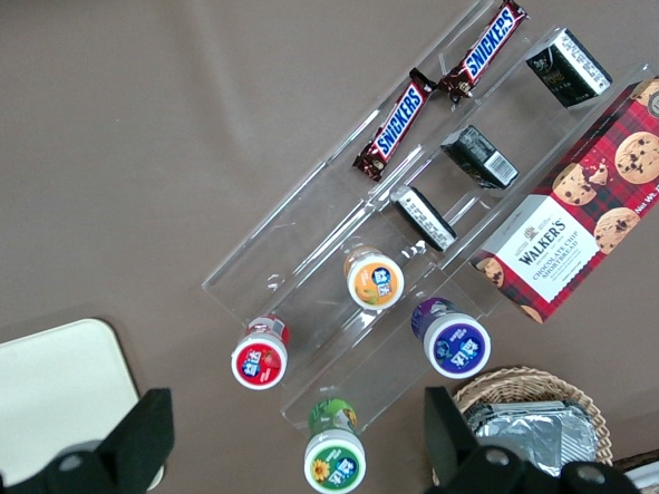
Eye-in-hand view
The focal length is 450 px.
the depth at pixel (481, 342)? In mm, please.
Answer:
That's 368 millimetres.
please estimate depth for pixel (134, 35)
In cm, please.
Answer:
It's 55 centimetres away.
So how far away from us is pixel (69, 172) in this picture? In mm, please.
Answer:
About 563 millimetres from the camera.
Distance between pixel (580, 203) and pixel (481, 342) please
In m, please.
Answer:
0.17 metres
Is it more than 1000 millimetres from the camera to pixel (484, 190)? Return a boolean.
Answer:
false
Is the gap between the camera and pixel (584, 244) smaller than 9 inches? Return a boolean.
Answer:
false
